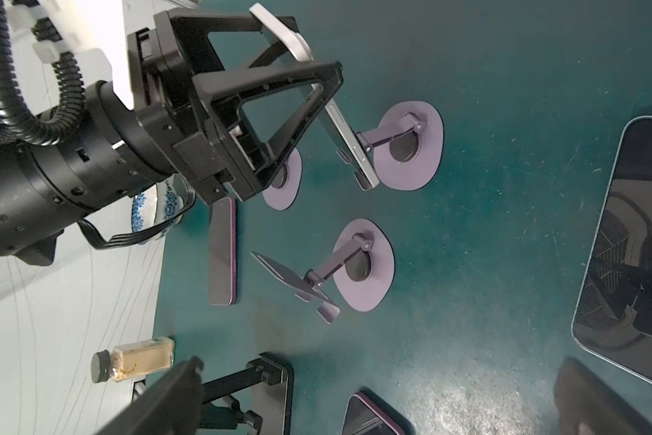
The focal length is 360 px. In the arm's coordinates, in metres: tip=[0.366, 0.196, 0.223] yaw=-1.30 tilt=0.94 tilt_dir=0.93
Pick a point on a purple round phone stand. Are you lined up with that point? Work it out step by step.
Purple round phone stand: pixel (365, 294)
Where the gripper would land, going straight down: (569, 312)
Error right in the picture ~ -0.188 m
Error up in the picture ~ 0.002 m
Picture right, in the arm's axes = (cos(yaw), sin(yaw)) = (cos(-1.30), sin(-1.30)) = (0.267, -0.964)
Picture up, in the arm's axes = (-sin(yaw), cos(yaw)) = (0.964, 0.267)
Move = error right * picture right + error up * picture up = -0.188 * (0.267, -0.964) + 0.002 * (0.964, 0.267) = (-0.048, 0.182) m
Target = tip + move = (0.366, 0.196) + (-0.048, 0.182) = (0.318, 0.378) m
Length of the move = sqrt((-0.048)**2 + 0.182**2) = 0.188 m
Lined up (within 0.02 m)? 0.188 >= 0.02, so no
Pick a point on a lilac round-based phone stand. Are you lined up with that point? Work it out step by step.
Lilac round-based phone stand: pixel (279, 195)
Where the gripper would land, going straight down: (569, 312)
Error right in the picture ~ -0.339 m
Error up in the picture ~ 0.115 m
Picture right, in the arm's axes = (cos(yaw), sin(yaw)) = (cos(-1.30), sin(-1.30)) = (0.267, -0.964)
Picture up, in the arm's axes = (-sin(yaw), cos(yaw)) = (0.964, 0.267)
Move = error right * picture right + error up * picture up = -0.339 * (0.267, -0.964) + 0.115 * (0.964, 0.267) = (0.020, 0.358) m
Target = tip + move = (0.366, 0.196) + (0.020, 0.358) = (0.386, 0.554) m
Length of the move = sqrt(0.020**2 + 0.358**2) = 0.359 m
Lined up (within 0.02 m)? 0.359 >= 0.02, so no
